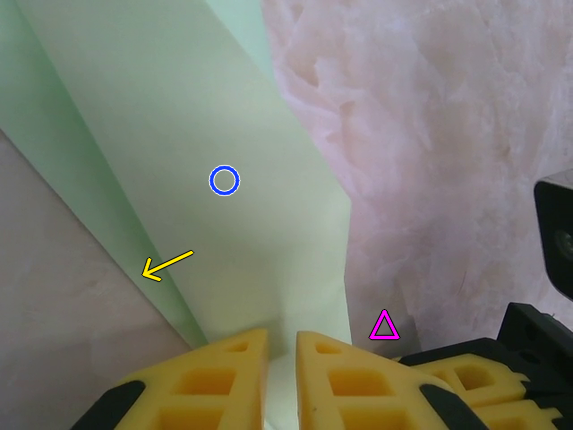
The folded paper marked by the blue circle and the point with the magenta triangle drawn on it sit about 3.6 inches from each other.
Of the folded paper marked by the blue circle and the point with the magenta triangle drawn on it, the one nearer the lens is the folded paper marked by the blue circle.
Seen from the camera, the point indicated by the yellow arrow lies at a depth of 3.4 inches.
